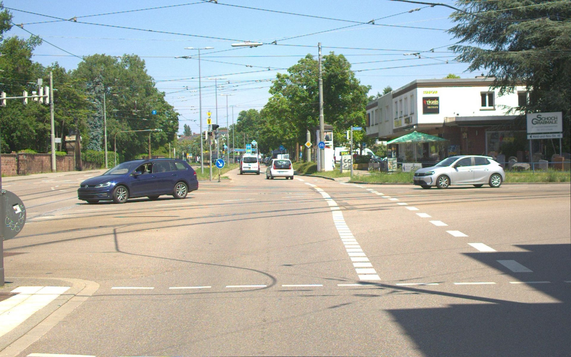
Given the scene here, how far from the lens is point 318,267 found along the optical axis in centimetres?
1392

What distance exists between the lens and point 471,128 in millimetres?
75279

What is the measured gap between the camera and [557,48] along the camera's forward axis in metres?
58.5

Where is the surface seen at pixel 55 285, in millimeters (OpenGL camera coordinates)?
(-2695, -1296, -12023)

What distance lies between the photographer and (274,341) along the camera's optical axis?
8.55 meters

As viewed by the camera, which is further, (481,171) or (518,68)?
(518,68)

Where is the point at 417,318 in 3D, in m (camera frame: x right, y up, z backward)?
(1.26, -1.34, -9.60)

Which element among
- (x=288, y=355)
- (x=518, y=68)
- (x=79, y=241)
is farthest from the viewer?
(x=518, y=68)

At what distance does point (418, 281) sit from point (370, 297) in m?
1.39

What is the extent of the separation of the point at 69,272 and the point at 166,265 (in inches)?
54.3

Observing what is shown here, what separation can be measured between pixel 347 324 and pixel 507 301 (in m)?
2.25

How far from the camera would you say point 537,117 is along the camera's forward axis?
6375 cm

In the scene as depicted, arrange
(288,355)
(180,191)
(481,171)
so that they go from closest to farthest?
(288,355) → (180,191) → (481,171)

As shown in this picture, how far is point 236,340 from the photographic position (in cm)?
867

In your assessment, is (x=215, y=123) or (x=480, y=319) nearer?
(x=480, y=319)

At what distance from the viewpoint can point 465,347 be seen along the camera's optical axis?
8.35 m

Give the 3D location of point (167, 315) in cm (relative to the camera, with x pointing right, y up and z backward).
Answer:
(-115, -138, -1008)

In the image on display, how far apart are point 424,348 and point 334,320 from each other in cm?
150

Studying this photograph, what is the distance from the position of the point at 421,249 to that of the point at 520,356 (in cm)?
848

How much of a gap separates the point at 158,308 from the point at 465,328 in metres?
3.19

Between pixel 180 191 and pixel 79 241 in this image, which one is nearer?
pixel 79 241

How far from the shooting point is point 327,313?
9987mm

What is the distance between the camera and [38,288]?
1171 cm
